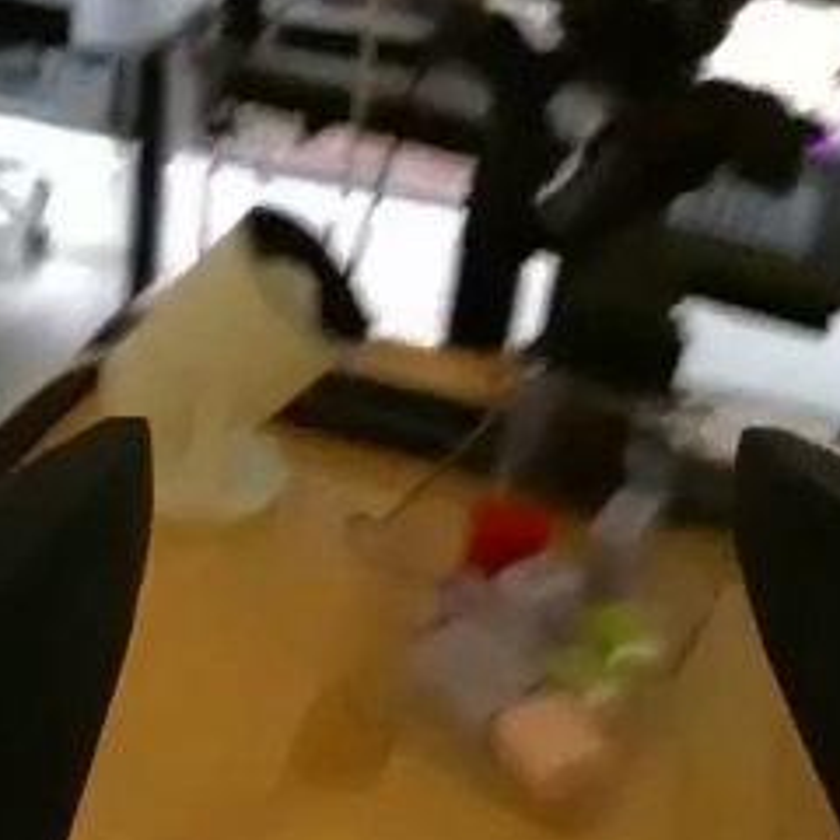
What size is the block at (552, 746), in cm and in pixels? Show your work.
Actual size ≈ 5.5 cm
Opposite edges: (512, 706), (596, 790)
Size in pixels = √((596 − 512)² + (790 − 706)²) = 119 px
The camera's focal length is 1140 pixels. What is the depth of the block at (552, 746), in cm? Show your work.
Distance = focal length × actual size / size in pixels = 1140 × 5.5 / 119 = 52.7 cm
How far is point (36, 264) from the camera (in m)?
2.979
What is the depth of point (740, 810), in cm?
56.5
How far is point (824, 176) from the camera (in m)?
1.283
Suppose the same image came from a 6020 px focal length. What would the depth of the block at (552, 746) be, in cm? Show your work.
Distance = focal length × actual size / size in pixels = 6020 × 5.5 / 119 = 278.2 cm
